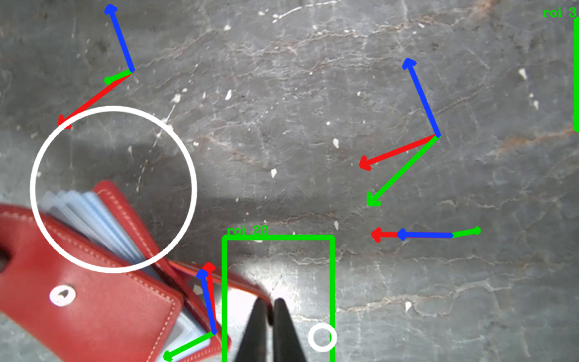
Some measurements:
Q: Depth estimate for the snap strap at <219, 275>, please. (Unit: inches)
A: 5.8 inches
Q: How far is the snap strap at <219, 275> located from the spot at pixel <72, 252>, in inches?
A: 3.2 inches
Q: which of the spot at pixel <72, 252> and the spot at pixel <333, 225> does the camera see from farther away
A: the spot at pixel <333, 225>
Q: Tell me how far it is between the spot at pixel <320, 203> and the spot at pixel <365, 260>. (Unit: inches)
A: 2.1 inches
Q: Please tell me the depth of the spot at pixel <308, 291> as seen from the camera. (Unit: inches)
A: 6.4 inches
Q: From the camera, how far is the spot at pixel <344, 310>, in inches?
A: 6.6 inches
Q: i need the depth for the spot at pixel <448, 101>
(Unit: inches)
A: 6.9 inches
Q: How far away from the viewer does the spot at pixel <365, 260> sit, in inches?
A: 6.6 inches
